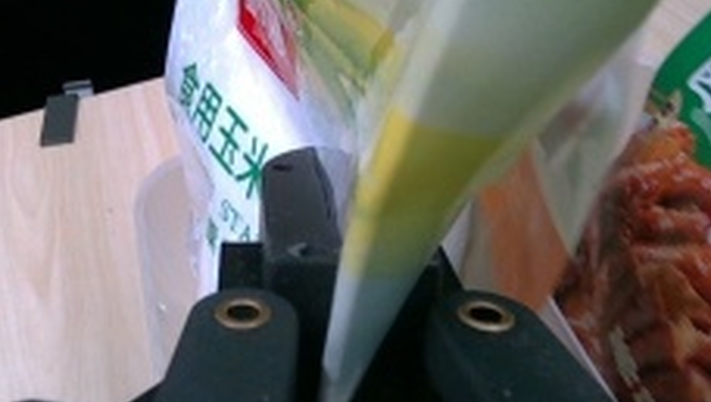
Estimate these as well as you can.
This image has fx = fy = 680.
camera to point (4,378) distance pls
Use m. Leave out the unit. 0.312
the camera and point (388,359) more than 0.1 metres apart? no
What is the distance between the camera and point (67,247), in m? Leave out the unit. 0.357
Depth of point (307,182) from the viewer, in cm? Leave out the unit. 9.9
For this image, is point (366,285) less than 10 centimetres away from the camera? yes
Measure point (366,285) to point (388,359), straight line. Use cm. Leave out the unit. 1.3
